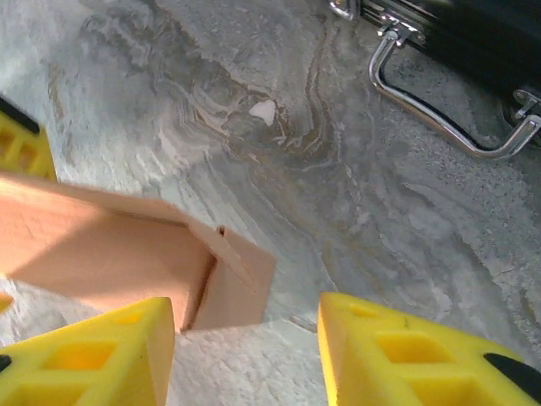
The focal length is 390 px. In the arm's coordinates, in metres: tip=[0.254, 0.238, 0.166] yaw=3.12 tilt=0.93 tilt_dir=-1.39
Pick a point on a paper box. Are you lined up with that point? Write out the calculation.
Paper box: at (104, 250)
Where the gripper would land if lowered vertically: (317, 338)
Offset right in the picture: about -0.071 m
Offset up in the picture: about 0.030 m
Picture right, in the arm's axes = (cos(yaw), sin(yaw)) = (cos(3.12), sin(3.12)) = (-1.000, 0.022)
Picture up, in the arm's axes = (-sin(yaw), cos(yaw)) = (-0.022, -1.000)
Move = offset right * picture right + offset up * picture up = -0.071 * (-1.000, 0.022) + 0.030 * (-0.022, -1.000) = (0.070, -0.032) m
Target = tip + move = (0.254, 0.238) + (0.070, -0.032) = (0.324, 0.206) m
Length of the move = sqrt(0.070^2 + (-0.032)^2) = 0.077 m
Lined up (within 0.02 m)? 0.077 >= 0.02, so no
